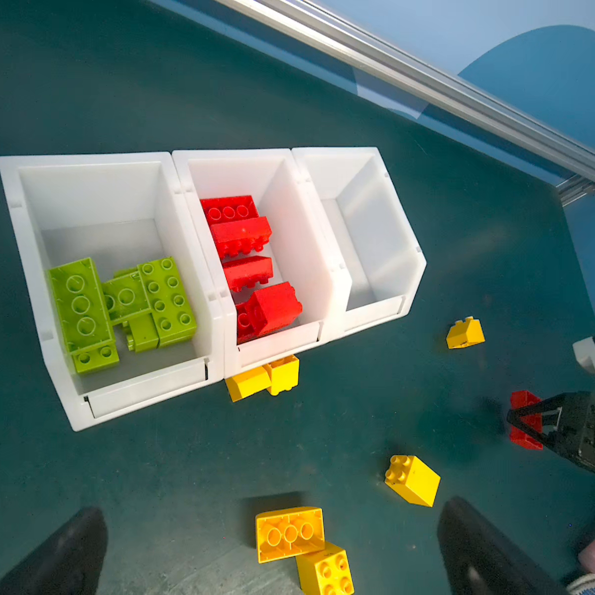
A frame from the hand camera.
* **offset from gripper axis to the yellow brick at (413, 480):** right 15cm, down 20cm
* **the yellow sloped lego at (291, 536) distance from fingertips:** 23cm
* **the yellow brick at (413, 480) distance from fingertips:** 30cm
